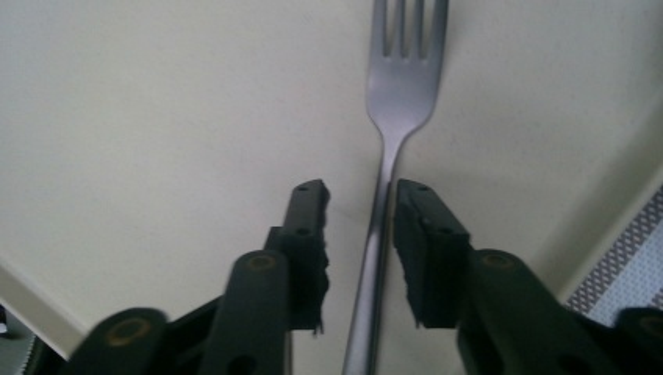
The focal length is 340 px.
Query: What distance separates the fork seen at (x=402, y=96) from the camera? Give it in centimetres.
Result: 11.6 centimetres.
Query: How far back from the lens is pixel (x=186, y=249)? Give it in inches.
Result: 6.1 inches.
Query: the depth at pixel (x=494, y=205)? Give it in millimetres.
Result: 113 millimetres.
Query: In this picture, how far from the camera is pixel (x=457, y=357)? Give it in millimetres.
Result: 123 millimetres.
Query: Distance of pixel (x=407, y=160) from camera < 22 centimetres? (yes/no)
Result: Yes.
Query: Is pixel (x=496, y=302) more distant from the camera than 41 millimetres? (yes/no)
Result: Yes.
